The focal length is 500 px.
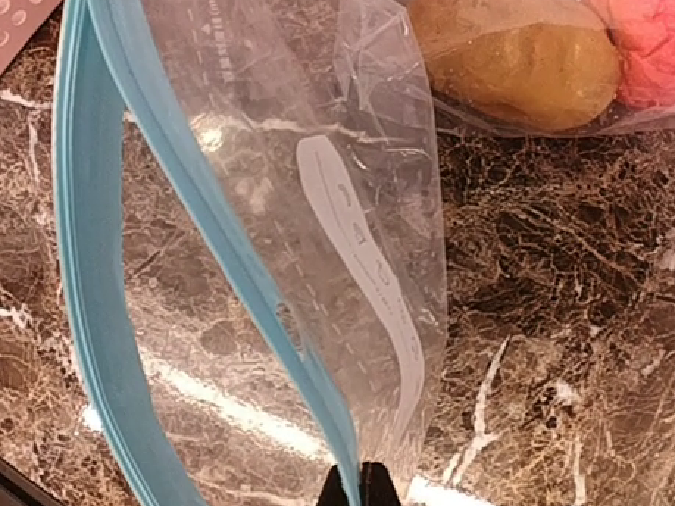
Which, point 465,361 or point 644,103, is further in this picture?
point 465,361

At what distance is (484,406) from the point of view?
20.8 centimetres

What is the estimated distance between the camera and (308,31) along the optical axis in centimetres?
22.2

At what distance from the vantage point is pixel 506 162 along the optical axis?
21.0 centimetres

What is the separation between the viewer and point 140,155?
224 mm

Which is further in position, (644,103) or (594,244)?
(594,244)

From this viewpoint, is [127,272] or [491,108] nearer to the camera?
[491,108]

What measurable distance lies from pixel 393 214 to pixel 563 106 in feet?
0.28

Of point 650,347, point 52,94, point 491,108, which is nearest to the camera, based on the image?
point 491,108

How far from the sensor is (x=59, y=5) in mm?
233

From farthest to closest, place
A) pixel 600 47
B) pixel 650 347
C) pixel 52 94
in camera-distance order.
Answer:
pixel 52 94 > pixel 650 347 > pixel 600 47

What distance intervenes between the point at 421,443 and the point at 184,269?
130 mm

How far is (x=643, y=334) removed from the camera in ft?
0.67

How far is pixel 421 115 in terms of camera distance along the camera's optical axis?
8.34 inches

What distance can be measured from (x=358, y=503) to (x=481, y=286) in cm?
14.5

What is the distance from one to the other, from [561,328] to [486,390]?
0.141ft

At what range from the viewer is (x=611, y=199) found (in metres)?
0.21

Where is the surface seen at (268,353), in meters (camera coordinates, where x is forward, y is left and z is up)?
(0.216, 0.030, -0.044)

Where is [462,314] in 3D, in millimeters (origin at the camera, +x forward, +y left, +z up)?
(210, -53, -26)

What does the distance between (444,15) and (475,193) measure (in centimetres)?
7.8

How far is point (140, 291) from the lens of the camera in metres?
0.22

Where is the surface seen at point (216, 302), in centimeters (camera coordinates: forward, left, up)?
(21.9, 5.3, -2.2)
